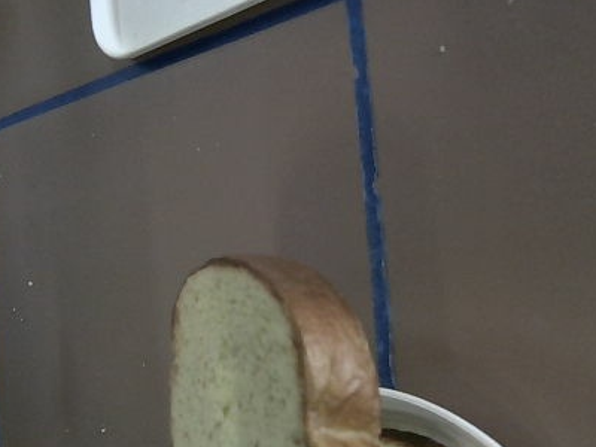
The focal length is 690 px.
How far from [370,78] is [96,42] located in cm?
24.1

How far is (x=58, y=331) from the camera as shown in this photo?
53.2 cm

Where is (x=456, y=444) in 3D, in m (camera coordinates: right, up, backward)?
(0.069, -0.096, -0.299)

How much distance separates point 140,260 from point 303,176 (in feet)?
0.493

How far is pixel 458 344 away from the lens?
12.74 inches

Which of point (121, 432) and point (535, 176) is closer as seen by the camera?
point (535, 176)

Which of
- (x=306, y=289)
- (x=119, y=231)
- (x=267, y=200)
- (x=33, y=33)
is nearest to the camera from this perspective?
(x=306, y=289)

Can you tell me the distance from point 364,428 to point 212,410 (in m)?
0.053

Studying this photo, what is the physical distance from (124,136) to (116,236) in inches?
2.78

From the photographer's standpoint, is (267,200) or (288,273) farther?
(267,200)

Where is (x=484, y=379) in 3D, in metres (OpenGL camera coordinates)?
(0.085, -0.071, -0.316)

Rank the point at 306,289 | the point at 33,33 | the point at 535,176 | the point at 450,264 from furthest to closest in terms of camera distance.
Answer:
1. the point at 33,33
2. the point at 450,264
3. the point at 535,176
4. the point at 306,289

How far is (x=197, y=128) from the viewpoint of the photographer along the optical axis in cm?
43.3

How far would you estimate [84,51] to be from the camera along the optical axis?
0.508 metres

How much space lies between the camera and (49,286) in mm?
540

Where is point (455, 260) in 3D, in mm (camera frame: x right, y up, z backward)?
(73, -17, -325)

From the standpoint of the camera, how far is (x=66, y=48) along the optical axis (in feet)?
1.712

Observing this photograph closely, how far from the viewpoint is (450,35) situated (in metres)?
0.326

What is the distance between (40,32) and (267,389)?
18.00 inches

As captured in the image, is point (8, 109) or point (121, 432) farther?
point (8, 109)

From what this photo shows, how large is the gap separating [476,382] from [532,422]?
0.096 ft

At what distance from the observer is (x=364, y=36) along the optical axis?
35.5 cm

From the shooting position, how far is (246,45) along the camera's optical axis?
40.6 cm
